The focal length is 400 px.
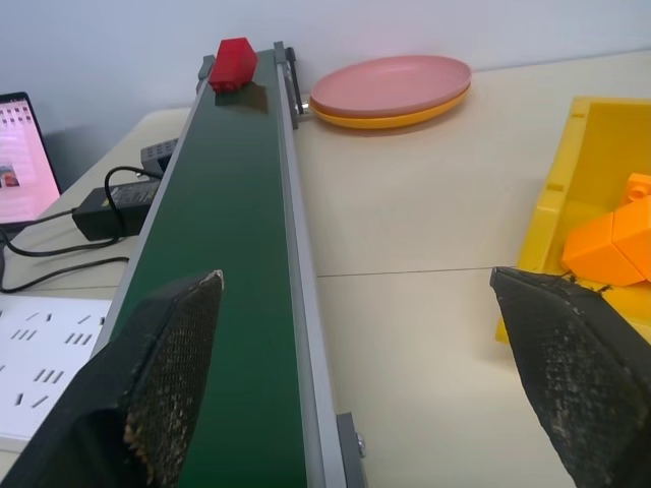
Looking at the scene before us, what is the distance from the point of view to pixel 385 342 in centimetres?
23.3

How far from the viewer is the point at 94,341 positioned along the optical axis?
0.24 m

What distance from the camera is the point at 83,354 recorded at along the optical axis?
23.3cm

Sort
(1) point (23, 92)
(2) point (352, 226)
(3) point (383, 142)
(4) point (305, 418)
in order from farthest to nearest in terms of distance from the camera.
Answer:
(1) point (23, 92), (3) point (383, 142), (2) point (352, 226), (4) point (305, 418)

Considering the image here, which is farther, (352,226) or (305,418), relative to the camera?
(352,226)

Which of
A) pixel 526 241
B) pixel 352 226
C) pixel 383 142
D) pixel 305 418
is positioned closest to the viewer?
pixel 305 418

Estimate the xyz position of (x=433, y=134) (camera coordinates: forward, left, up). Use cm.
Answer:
(43.2, -11.7, 12.0)

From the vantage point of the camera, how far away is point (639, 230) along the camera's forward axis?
0.20 meters

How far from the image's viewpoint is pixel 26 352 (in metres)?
0.24

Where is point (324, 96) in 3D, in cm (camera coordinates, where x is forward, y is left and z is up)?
(52.0, 0.0, 19.4)

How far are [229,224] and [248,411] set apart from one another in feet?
0.41

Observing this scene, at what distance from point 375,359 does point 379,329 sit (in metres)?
0.02

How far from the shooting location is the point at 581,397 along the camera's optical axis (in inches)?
2.71

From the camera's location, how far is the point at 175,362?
0.07m

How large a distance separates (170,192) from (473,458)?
249 mm

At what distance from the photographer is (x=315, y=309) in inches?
6.84

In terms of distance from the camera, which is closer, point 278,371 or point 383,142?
point 278,371

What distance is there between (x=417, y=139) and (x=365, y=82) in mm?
165

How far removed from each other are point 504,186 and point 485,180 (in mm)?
18

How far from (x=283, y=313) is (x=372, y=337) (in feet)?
0.27

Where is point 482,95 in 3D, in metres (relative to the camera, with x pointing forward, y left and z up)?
(0.496, -0.196, 0.188)

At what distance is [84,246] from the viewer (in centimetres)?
36.3
